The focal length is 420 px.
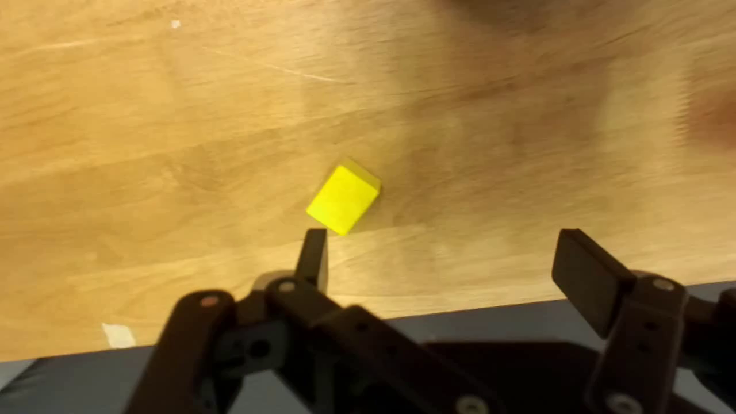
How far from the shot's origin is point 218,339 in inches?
3.78

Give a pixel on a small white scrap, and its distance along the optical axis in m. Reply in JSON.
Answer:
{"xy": [119, 336], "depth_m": 0.337}

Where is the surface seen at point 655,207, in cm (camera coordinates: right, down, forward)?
(16.5, -0.1, 24.4)

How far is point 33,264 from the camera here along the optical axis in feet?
1.04

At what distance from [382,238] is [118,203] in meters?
0.18

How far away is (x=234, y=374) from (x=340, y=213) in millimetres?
141

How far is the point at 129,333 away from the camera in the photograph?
0.33 metres

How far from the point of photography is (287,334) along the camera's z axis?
0.11 metres

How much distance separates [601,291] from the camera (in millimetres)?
131

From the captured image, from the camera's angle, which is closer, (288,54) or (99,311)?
(288,54)

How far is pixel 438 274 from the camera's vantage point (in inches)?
10.98

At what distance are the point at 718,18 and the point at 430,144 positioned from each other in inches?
5.84

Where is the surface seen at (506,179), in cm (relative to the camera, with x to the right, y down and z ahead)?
(8.0, -1.8, 24.7)

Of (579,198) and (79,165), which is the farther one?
(79,165)

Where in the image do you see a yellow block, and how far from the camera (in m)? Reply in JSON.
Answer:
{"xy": [343, 199], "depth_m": 0.241}

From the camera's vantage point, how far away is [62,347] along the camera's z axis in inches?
13.77

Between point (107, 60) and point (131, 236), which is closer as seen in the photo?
point (107, 60)

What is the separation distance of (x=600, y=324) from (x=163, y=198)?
25.9 cm

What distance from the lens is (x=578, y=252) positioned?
0.14m
